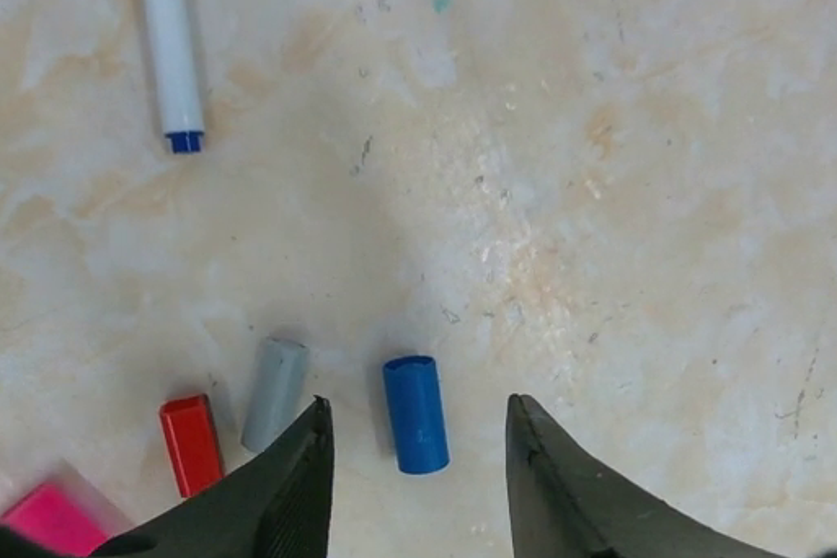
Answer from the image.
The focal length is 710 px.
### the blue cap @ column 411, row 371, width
about 1.4 centimetres

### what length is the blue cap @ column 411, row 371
about 3.3 centimetres

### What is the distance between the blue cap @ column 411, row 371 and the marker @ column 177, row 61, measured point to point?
about 9.9 centimetres

